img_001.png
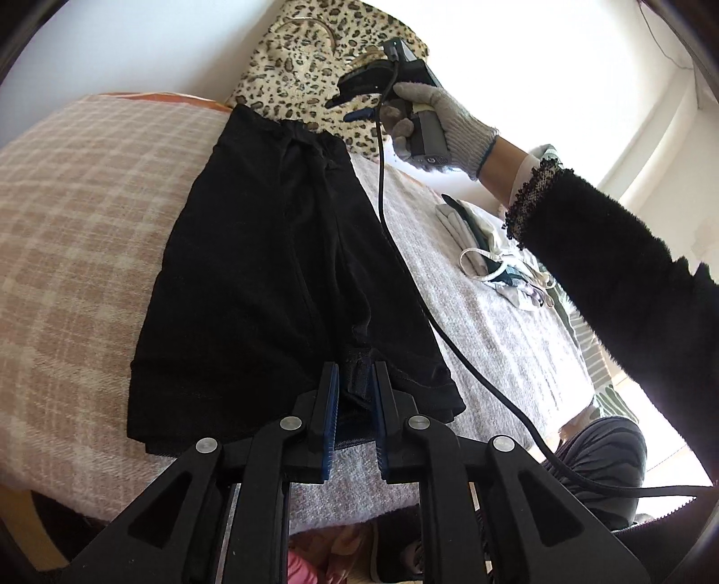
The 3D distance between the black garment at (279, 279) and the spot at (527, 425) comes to 0.29 m.
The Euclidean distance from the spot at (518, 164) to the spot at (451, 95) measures 0.11 m.
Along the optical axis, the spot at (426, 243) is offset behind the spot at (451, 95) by 0.15 m.
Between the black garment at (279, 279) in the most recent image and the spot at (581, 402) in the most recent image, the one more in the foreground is the black garment at (279, 279) in the most recent image.
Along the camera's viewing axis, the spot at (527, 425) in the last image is 0.24 m out.
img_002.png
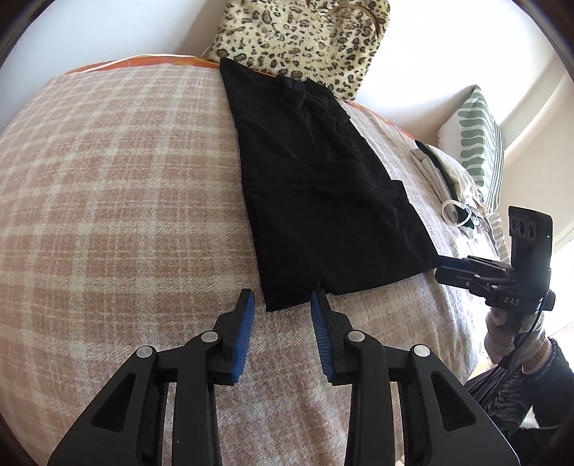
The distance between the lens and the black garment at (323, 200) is 0.19 m.
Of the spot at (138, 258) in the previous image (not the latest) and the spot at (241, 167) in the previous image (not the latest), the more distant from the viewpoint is the spot at (241, 167) in the previous image (not the latest).
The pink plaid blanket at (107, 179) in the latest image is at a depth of 0.13 m.
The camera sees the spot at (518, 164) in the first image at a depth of 0.21 m.
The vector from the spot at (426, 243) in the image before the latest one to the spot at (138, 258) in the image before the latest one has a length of 0.35 m.
